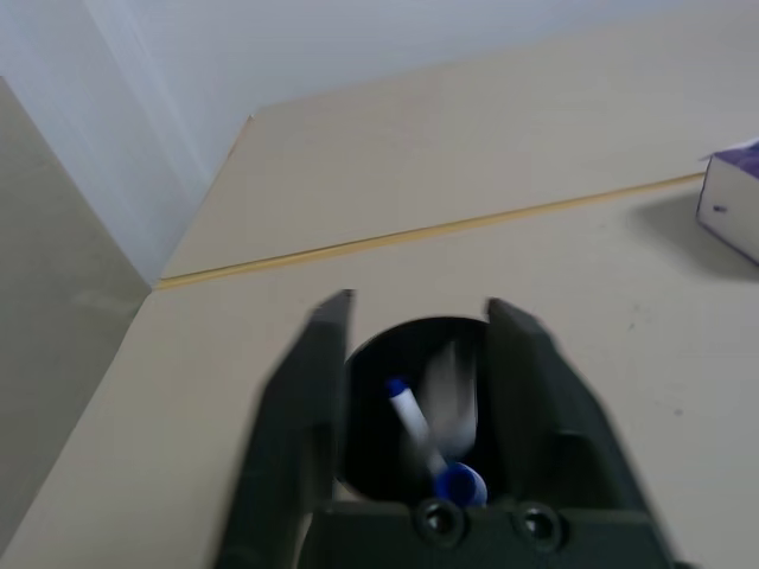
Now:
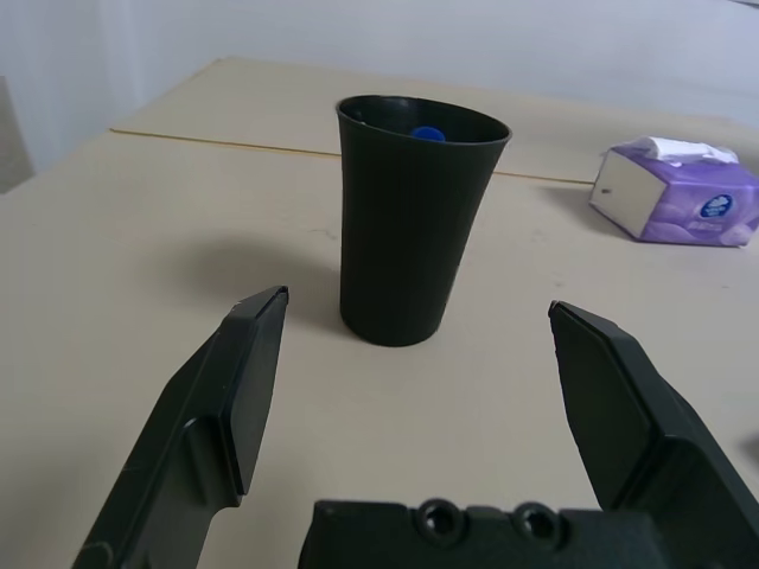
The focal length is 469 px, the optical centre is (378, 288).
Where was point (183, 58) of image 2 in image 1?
[227, 117]
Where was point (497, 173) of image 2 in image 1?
[575, 202]
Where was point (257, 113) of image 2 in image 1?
[295, 196]
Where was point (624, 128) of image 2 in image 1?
[734, 44]
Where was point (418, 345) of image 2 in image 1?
out of view
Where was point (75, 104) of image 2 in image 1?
[151, 196]
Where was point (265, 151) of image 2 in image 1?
[306, 259]
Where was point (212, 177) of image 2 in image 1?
[258, 325]
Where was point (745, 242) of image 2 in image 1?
out of view
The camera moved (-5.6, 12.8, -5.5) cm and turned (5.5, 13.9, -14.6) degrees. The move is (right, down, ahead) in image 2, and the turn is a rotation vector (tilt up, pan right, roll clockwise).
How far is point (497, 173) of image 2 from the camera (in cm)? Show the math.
Match in image 1: (575, 202)
Lens distortion: small
With the camera's turn undone = (575, 202) rotated by (-5.5, -13.9, 14.6) degrees = (460, 286)
Disparity in y = 286 - 173 = 113 px
Pixels from centre = 286 - 288 = -2 px
Depth = (focal length × move down - pixels from centre × move ahead) / disparity = (469 × 12.8 - (-2) × (-5.5)) / 113 = (6003.2 - 11) / 113 = 5992.2 / 113 = 53.0 cm
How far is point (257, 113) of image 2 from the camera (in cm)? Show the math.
Match in image 1: (295, 196)
Lens distortion: small
With the camera's turn undone = (295, 196) rotated by (-5.5, -13.9, 14.6) degrees = (196, 203)
Disparity in y = 203 - 113 = 90 px
Pixels from centre = 203 - 288 = -85 px
Depth = (focal length × move down - pixels from centre × move ahead) / disparity = (469 × 12.8 - (-85) × (-5.5)) / 90 = (6003.2 - 467.5) / 90 = 5535.7 / 90 = 61.5 cm
